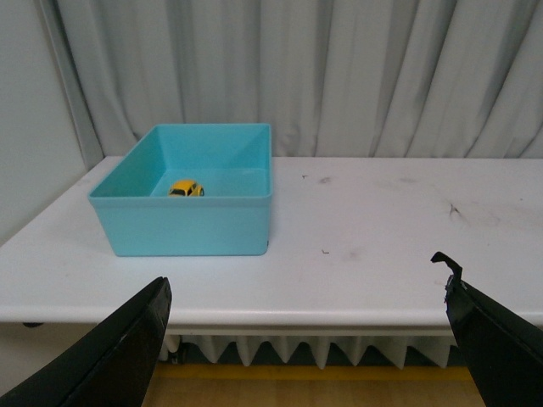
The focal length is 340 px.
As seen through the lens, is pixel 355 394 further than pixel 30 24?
Yes

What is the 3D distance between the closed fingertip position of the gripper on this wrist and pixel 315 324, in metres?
0.329

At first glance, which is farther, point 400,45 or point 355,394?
point 355,394

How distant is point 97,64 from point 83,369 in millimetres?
718

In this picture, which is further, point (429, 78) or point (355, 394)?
point (355, 394)

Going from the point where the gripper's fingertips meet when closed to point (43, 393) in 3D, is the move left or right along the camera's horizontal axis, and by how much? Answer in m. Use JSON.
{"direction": "left", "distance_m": 0.049}

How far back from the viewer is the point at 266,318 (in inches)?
16.08

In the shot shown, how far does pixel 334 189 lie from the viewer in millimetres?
694

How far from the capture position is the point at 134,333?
78 mm

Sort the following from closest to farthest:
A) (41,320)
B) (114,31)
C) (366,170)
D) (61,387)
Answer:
(61,387), (41,320), (114,31), (366,170)

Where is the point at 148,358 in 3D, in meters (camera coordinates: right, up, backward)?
(-0.032, -0.039, -0.088)

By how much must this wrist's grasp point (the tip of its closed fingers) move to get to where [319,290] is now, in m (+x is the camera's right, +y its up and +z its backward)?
(0.055, -0.087, -0.348)

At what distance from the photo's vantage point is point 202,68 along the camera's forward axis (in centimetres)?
65.6

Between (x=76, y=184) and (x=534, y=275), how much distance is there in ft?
2.731

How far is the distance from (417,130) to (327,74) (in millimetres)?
228

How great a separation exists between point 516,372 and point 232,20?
66.5cm

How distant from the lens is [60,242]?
52.8cm

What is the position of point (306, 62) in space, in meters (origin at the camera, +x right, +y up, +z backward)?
(0.068, 0.278, -0.642)

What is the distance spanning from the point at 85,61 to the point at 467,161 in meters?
0.864

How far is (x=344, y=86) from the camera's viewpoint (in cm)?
66.3

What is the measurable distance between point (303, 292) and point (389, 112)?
444 mm

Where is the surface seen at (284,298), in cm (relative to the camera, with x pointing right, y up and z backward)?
(1.7, -11.6, -43.6)

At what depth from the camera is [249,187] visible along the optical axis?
2.177 feet

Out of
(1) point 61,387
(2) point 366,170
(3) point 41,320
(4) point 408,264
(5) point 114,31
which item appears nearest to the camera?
(1) point 61,387

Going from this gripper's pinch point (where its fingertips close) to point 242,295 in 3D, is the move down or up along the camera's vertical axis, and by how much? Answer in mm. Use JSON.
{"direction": "down", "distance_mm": 91}

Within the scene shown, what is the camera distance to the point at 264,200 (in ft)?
1.443

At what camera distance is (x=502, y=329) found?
0.078m
